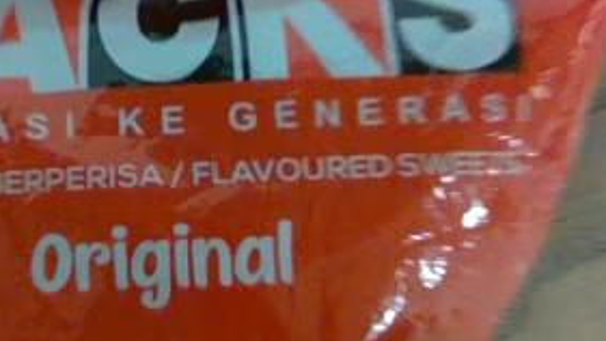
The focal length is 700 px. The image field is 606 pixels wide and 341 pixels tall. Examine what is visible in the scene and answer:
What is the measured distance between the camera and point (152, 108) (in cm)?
8.3

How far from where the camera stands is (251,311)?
8.5cm

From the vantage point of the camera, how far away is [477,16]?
94mm

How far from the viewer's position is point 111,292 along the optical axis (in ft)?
0.267

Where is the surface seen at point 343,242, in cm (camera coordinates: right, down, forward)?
(0.5, 0.9, 8.8)

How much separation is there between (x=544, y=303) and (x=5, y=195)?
0.091 m

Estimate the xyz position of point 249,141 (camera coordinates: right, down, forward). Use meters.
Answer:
(-0.007, -0.003, 0.085)

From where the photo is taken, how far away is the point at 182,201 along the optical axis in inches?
3.26

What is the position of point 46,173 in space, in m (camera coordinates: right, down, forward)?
(-0.031, 0.000, 0.080)

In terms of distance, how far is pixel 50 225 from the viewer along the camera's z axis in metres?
0.080

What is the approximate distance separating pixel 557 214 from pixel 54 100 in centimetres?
8.4

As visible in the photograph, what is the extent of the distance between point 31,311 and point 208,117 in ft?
0.105

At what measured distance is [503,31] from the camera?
0.094 meters

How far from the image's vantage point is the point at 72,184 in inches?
3.17

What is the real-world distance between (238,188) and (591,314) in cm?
7.5

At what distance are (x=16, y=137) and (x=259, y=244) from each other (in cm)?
3.2

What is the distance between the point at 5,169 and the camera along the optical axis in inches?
3.13

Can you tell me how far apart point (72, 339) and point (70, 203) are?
0.017 meters
